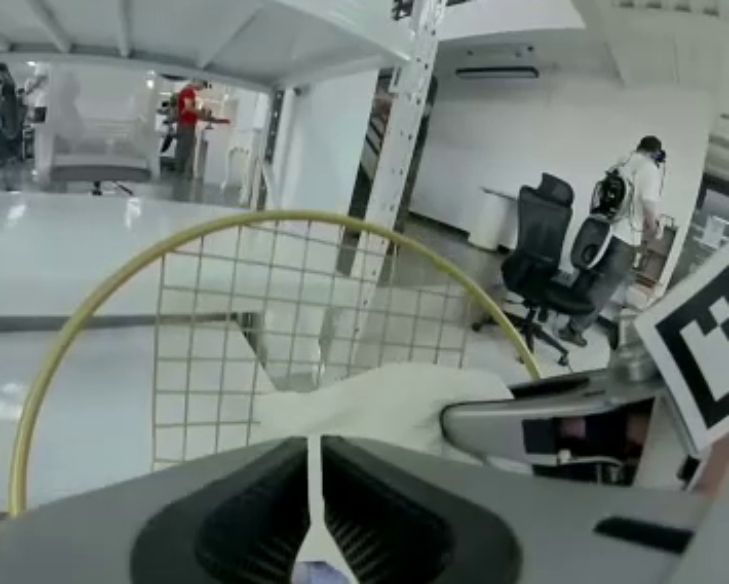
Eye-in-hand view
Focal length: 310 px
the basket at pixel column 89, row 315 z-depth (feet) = 0.6
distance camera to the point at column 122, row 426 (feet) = 1.8
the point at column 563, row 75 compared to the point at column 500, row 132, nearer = point at column 563, row 75
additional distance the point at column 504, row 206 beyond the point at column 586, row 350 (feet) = 4.8
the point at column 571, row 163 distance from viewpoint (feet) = 11.6
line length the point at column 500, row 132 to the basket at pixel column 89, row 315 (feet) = 16.9
